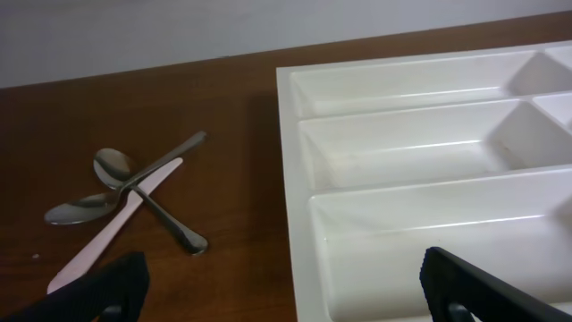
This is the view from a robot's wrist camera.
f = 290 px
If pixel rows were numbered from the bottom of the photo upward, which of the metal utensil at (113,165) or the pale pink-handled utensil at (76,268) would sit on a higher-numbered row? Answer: the metal utensil
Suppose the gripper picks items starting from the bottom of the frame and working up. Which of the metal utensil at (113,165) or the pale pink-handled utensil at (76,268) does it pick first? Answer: the pale pink-handled utensil
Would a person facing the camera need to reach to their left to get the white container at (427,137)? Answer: yes
